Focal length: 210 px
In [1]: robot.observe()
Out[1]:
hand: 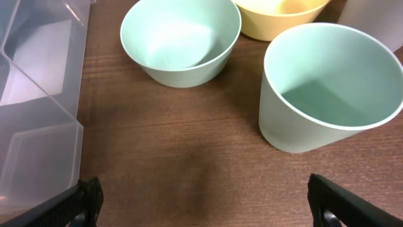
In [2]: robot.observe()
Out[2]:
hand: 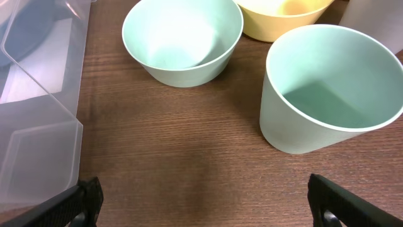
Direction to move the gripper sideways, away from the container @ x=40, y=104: right.
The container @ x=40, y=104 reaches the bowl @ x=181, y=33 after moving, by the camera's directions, 107 mm right, 91 mm up and 87 mm forward.
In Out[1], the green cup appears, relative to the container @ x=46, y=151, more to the right.
